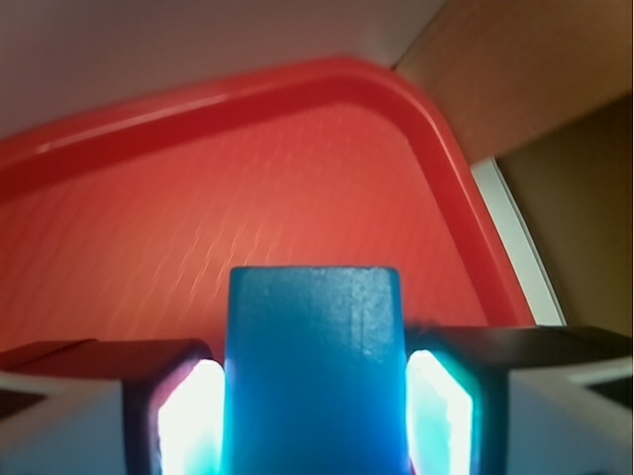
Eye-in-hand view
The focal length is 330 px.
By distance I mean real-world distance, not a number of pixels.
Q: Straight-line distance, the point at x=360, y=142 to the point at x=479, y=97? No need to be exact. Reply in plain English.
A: 6 centimetres or so.
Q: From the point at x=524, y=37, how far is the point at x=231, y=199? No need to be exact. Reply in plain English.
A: Estimated: 14 centimetres.
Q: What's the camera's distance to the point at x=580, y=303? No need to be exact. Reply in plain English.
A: Its depth is about 19 centimetres.
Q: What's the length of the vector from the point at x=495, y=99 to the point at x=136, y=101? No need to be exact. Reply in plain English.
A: The distance is about 16 centimetres.
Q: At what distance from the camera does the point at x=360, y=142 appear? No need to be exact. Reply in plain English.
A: About 17 centimetres.
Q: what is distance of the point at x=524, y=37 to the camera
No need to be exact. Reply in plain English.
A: I'd estimate 12 centimetres.
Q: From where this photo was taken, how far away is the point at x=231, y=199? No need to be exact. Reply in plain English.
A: Depth: 15 centimetres.
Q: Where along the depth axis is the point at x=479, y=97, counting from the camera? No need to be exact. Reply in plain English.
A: Around 15 centimetres.
